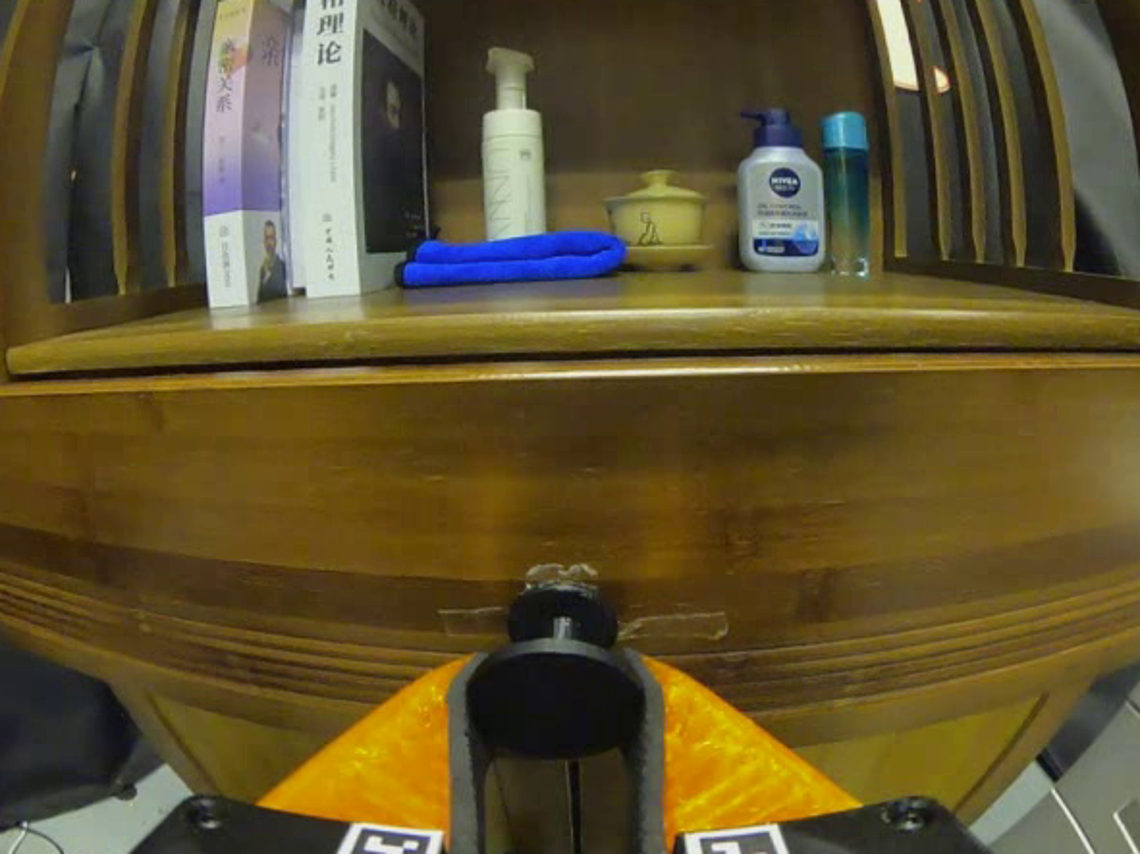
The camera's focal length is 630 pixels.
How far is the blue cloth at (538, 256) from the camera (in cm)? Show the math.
Physical span ≈ 13.7 cm
Opposite edges: (401, 264), (626, 252)
Span in pixels = √((626 − 401)² + (264 − 252)²) = 225 px
Distance = focal length × physical span / span in pixels = 630 × 13.7 / 225 = 38.4 cm
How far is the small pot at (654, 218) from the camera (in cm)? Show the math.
Physical span ≈ 6.8 cm
Opposite edges: (606, 208), (703, 208)
Span in pixels = 703 − 606 = 97 px
Distance = focal length × physical span / span in pixels = 630 × 6.8 / 97 = 44.2 cm
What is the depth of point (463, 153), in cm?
49.6
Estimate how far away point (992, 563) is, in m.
0.17
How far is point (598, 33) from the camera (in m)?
0.46
